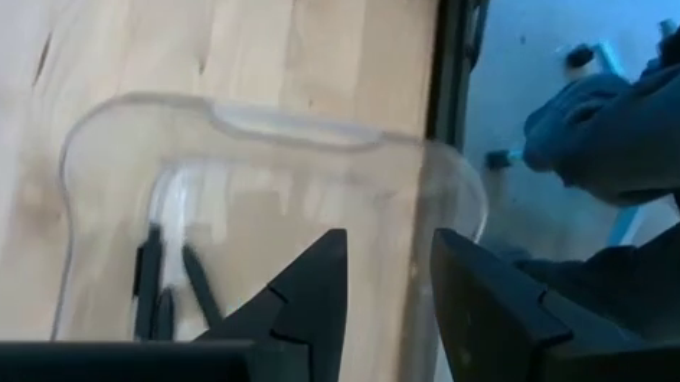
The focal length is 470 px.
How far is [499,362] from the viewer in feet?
0.226

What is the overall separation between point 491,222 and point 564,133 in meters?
0.376

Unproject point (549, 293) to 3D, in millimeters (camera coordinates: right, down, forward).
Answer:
(33, 16, 72)

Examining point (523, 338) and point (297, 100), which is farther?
point (297, 100)

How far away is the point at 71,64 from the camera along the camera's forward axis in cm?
27.1

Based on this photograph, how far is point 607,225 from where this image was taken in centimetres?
122.1

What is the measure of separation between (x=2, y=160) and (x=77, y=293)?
0.085 m

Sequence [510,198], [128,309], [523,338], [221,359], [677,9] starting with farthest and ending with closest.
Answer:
[677,9]
[510,198]
[128,309]
[523,338]
[221,359]

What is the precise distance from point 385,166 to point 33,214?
0.685 feet

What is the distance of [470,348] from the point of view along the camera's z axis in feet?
0.265

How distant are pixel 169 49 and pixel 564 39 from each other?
1225mm

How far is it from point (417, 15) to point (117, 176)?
21.8 cm

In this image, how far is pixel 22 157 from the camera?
264 mm

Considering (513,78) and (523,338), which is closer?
(523,338)

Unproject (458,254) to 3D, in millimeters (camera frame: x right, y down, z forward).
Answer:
(23, 12, 89)

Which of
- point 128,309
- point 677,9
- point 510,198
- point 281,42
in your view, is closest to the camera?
point 128,309

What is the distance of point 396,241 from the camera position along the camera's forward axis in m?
0.306

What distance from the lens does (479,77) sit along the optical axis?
1170mm

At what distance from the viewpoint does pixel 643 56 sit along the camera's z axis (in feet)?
4.194

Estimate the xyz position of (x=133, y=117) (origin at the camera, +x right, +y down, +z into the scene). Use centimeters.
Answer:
(-12.3, -4.4, 27.6)

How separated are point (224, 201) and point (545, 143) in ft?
2.536

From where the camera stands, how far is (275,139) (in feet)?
0.959
